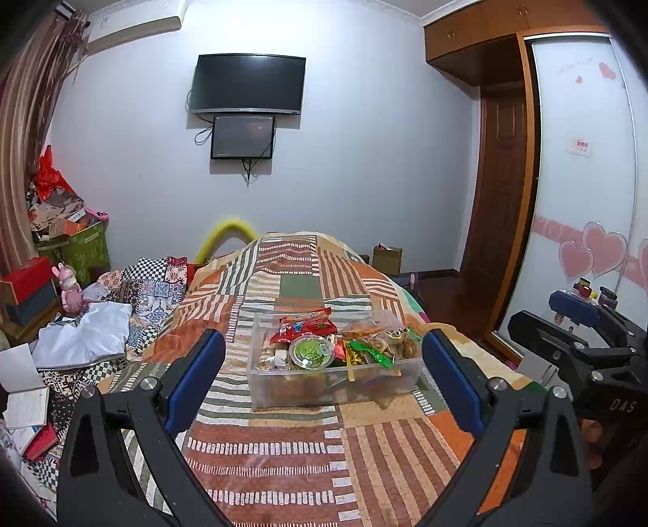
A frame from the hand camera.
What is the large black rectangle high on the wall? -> a flat-screen TV
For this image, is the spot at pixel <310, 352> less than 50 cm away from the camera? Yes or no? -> yes
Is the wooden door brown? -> yes, it's brown
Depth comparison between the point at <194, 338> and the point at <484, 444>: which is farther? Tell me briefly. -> The point at <194, 338> is more distant.
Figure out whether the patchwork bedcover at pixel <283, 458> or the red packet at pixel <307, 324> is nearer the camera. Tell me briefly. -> The patchwork bedcover is nearer the lens.
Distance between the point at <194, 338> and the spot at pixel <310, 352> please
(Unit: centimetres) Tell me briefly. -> Somewhere around 30.4 cm.
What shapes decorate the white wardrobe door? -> pink hearts
